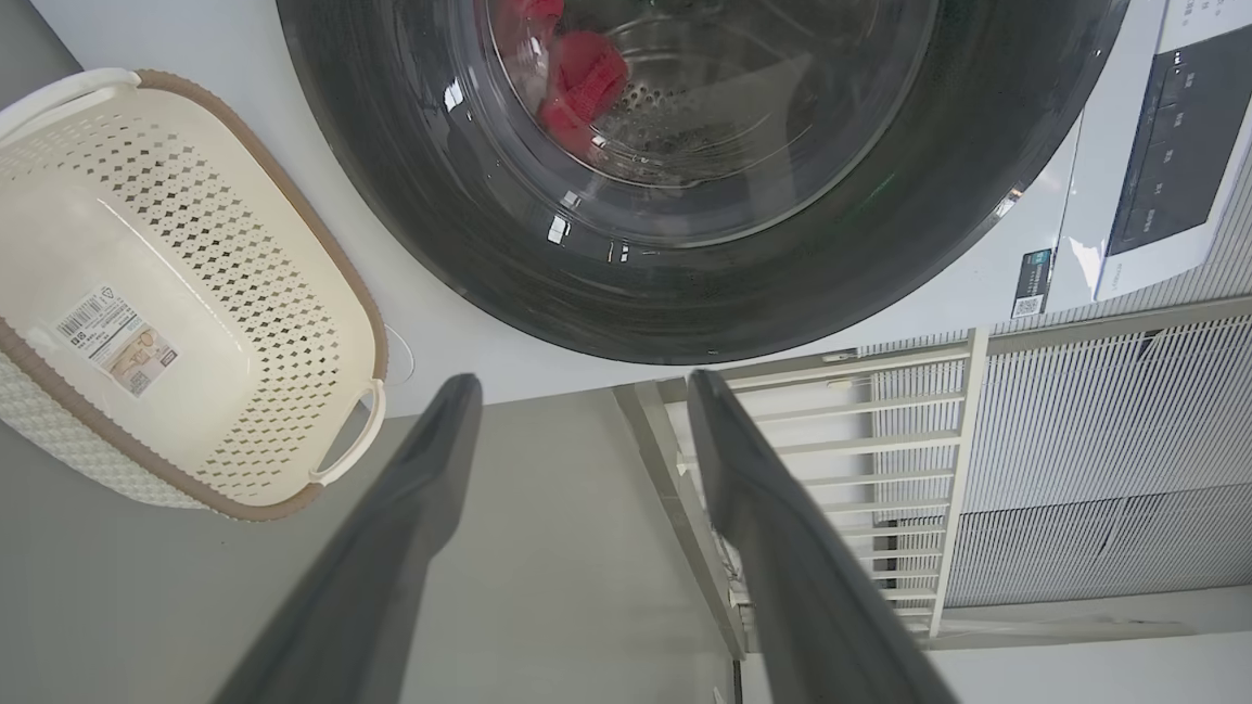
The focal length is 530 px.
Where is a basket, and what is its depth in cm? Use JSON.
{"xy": [127, 290], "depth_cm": 43.4}
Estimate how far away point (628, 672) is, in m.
1.35
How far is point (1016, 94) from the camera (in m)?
0.30
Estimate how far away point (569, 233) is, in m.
0.43
